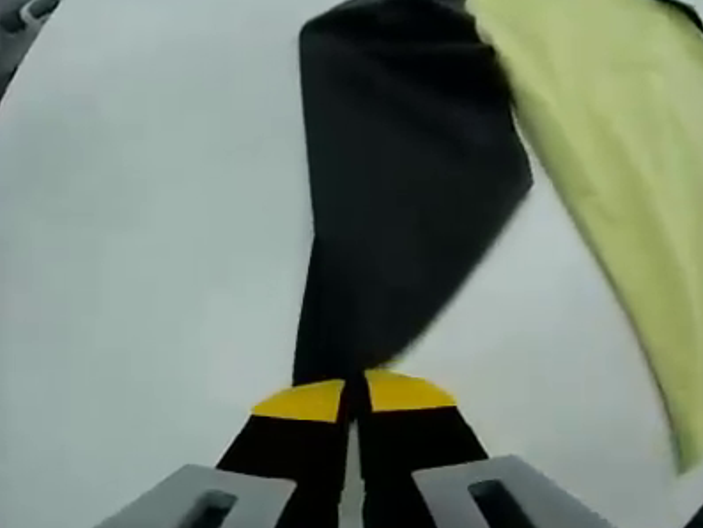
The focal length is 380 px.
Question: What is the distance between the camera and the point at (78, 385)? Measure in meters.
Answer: The point at (78, 385) sits about 0.133 m away.

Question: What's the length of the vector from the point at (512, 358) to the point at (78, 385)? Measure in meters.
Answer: It's about 0.185 m.

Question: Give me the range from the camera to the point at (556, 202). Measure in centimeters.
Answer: Approximately 15.9 cm.

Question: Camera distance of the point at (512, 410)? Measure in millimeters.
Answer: Maybe 124 mm.

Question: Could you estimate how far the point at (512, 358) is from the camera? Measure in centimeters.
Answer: It's about 13.2 cm away.

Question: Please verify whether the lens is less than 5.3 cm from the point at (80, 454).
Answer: No

